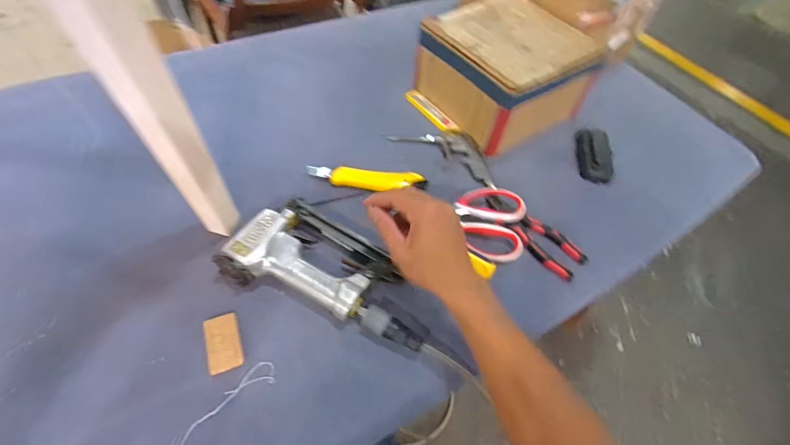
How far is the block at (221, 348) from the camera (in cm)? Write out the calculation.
Edges: (217, 316), (227, 371)
True size across the line of sight ≈ 6.2 cm
Size in the image = √((227 − 217)² + (371 − 316)²) = 56 px
Focal length ≈ 360 px
Distance from the camera = focal length × true size / size in the image = 360 × 6.2 / 56 = 39.9 cm
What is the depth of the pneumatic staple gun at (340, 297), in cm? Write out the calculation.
Edges: (212, 260), (425, 342)
True size across the line of sight ≈ 27.0 cm
Size in the image = √((425 − 212)² + (342 − 260)²) = 228 px
Distance from the camera = focal length × true size / size in the image = 360 × 27.0 / 228 = 42.6 cm
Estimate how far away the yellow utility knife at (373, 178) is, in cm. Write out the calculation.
Edges: (307, 173), (426, 183)
True size across the line of sight ≈ 17.7 cm
Size in the image = √((426 − 307)² + (183 − 173)²) = 119 px
Distance from the camera = focal length × true size / size in the image = 360 × 17.7 / 119 = 53.5 cm
